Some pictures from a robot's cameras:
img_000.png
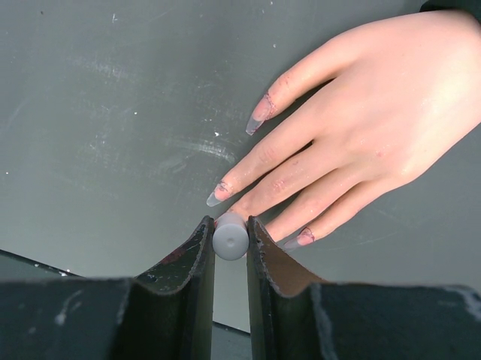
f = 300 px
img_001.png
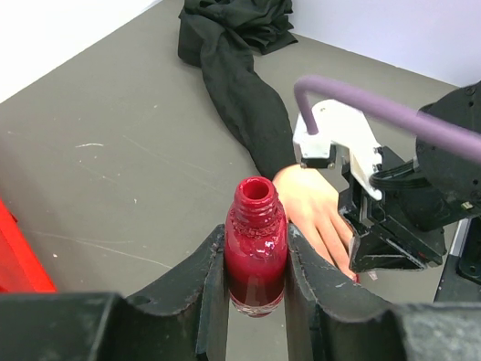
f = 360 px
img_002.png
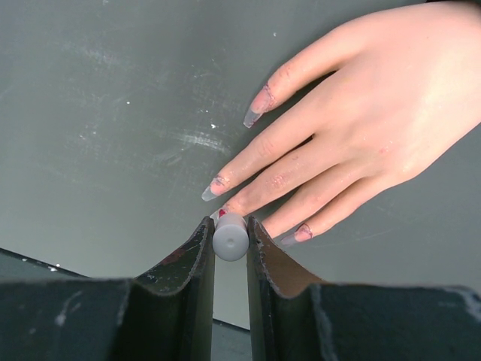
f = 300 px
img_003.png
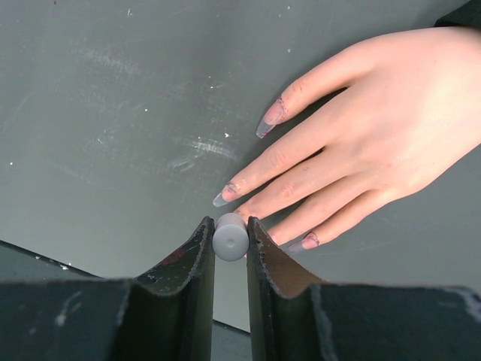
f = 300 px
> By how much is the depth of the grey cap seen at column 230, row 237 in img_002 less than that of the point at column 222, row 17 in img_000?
5.8cm
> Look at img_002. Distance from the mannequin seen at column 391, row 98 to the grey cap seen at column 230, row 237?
9.8cm
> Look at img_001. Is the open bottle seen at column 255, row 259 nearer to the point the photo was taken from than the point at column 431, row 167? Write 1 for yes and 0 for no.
1
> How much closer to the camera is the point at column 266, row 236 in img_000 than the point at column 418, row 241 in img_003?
8.2cm
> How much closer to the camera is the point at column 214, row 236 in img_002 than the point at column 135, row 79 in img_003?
7.1cm
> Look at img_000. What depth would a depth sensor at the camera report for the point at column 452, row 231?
19.1cm
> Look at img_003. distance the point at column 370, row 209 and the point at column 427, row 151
4.2cm
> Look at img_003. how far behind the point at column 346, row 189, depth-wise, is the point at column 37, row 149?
4.0cm
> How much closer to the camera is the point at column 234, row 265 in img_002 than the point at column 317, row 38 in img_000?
8.4cm
